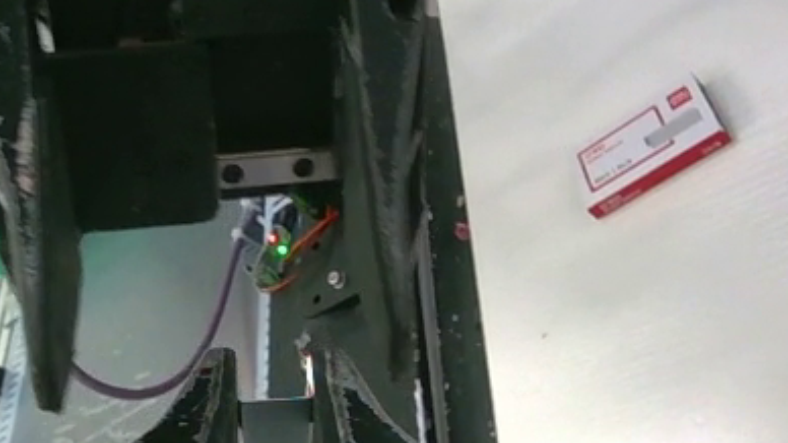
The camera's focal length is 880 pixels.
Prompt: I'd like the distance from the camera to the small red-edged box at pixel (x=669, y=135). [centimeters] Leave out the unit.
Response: 39.4

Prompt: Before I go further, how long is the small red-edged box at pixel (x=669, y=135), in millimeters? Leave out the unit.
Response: 63

